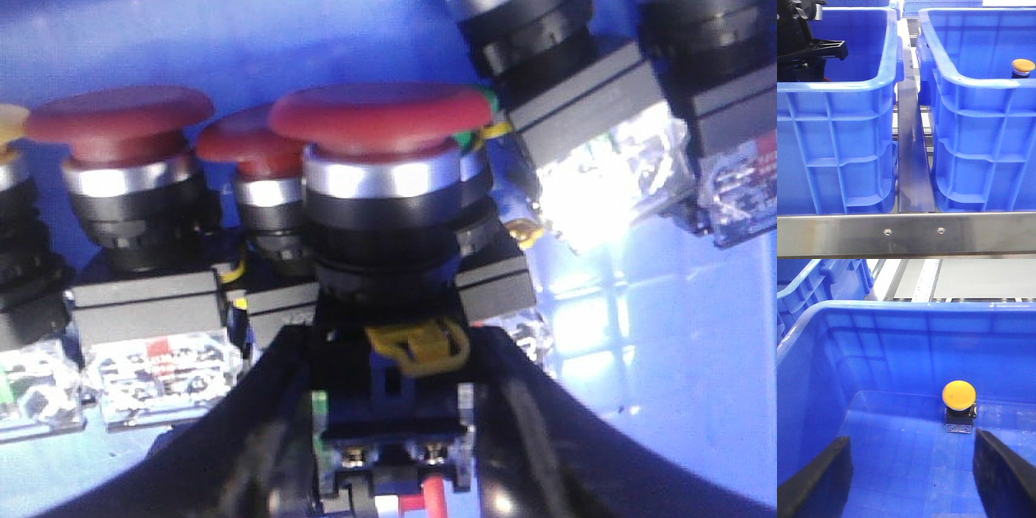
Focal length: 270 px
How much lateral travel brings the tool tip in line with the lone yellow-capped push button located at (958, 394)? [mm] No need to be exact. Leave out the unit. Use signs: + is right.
56
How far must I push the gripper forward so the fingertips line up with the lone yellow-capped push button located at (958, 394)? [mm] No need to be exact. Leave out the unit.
179
